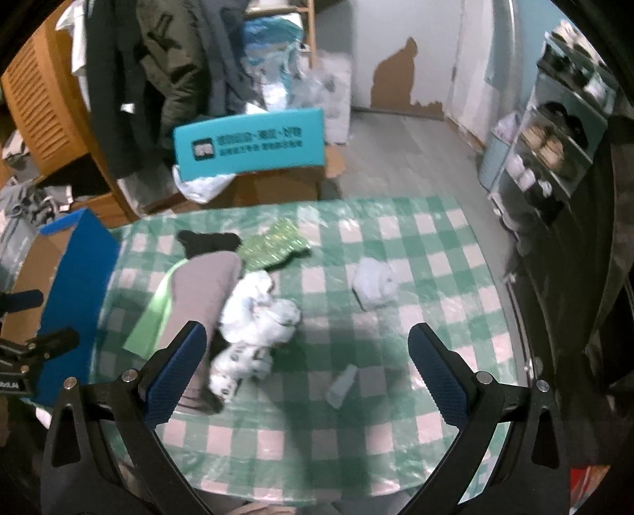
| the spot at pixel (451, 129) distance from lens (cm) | 128.1 |
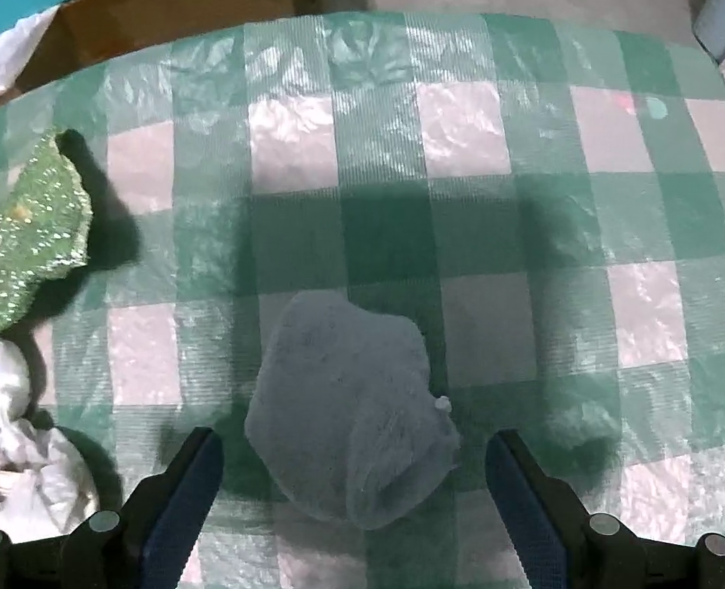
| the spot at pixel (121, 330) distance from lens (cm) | 13.8 |
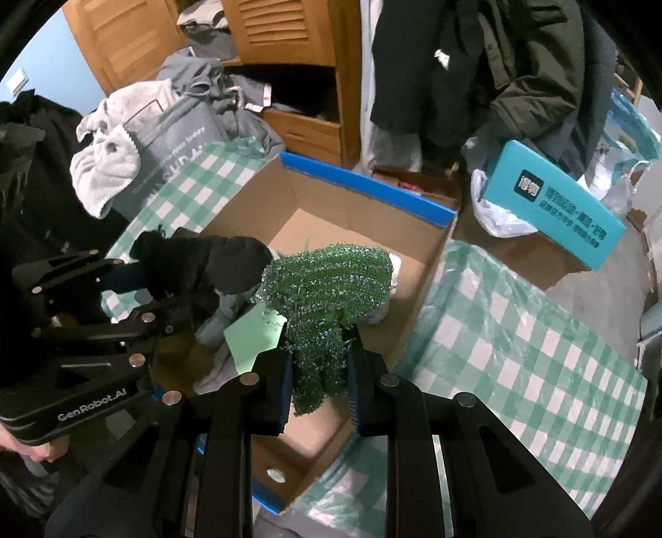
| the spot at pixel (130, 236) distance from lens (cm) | 41.2 |
